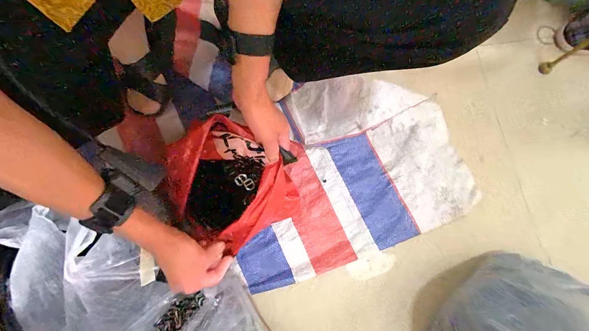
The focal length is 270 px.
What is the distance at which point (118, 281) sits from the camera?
0.331 m

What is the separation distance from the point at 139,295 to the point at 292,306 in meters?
0.240

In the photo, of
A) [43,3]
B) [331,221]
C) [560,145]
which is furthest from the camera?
[560,145]

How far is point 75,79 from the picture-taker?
0.407 meters

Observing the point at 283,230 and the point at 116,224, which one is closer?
the point at 116,224

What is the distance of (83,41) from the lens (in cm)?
41.1

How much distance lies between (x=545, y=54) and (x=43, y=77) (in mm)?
936

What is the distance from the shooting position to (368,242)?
0.473 meters

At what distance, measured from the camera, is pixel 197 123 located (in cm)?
52.8

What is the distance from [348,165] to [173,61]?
1.289 ft

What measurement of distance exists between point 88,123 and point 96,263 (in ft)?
0.766

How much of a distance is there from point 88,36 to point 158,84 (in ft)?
0.381

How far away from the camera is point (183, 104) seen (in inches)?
20.37

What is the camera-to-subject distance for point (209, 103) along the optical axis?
53.2cm

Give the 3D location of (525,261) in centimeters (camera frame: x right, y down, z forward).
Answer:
(39.4, 16.3, 45.3)

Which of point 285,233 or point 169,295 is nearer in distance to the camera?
point 169,295

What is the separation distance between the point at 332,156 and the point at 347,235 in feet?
0.489

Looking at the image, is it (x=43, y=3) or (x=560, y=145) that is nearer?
(x=43, y=3)

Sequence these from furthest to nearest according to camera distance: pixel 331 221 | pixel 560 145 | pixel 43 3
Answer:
pixel 560 145
pixel 331 221
pixel 43 3

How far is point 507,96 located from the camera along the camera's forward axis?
1.877 ft

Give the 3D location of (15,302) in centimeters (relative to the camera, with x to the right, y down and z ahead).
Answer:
(-34.0, 16.7, 32.3)

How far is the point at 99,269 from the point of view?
0.314 m

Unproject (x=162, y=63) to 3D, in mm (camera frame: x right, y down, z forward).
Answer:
(-246, -189, 494)
